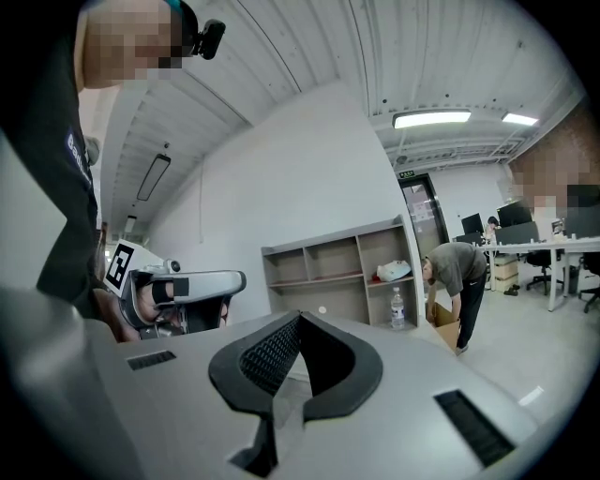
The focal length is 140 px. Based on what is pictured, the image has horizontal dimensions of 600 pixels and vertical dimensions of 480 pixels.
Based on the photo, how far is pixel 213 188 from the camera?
4.685ft

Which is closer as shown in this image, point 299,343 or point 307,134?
point 299,343

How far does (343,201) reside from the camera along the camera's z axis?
874 mm

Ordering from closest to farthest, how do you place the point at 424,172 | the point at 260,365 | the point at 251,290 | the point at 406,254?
the point at 260,365, the point at 406,254, the point at 251,290, the point at 424,172

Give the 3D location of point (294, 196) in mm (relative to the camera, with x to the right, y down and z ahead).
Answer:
(-46, -314, 1010)

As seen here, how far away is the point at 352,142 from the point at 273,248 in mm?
973

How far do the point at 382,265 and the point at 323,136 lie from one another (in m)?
1.02

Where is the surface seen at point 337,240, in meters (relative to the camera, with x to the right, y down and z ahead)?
(0.199, 0.007, 0.770)

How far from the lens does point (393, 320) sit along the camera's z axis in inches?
24.79

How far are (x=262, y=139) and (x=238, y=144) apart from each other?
14.13 inches

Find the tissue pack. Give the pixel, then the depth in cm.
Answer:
[395,272], 61.8 cm

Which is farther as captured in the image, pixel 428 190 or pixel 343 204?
pixel 428 190

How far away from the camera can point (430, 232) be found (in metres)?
2.72

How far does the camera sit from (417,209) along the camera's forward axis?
2.87 metres

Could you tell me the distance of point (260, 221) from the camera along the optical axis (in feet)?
3.65

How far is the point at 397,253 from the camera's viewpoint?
2.371 ft

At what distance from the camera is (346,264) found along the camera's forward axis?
0.84 metres

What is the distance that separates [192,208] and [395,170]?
12.417 ft
